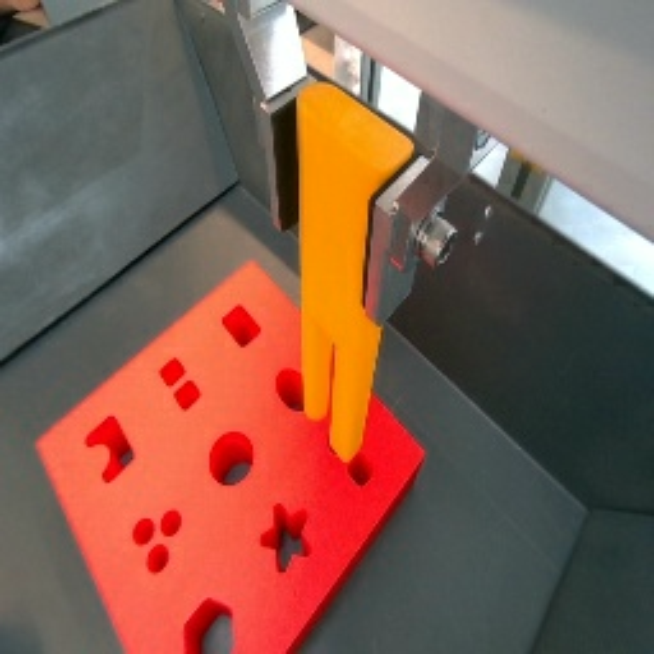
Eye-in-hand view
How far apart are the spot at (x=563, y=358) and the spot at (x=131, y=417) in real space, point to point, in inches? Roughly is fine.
roughly 14 in
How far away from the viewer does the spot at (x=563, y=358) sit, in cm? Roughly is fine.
Maybe 33 cm.
